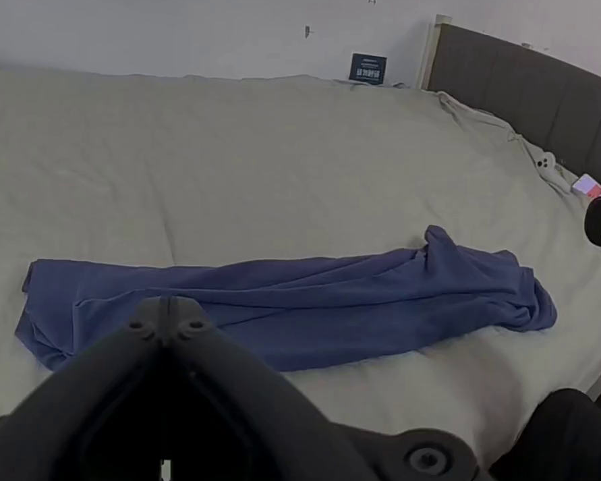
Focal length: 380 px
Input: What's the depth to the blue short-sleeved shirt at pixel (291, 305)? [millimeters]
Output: 417 millimetres
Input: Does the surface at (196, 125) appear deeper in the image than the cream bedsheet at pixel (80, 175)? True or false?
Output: true
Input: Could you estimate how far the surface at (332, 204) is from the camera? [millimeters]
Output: 630 millimetres
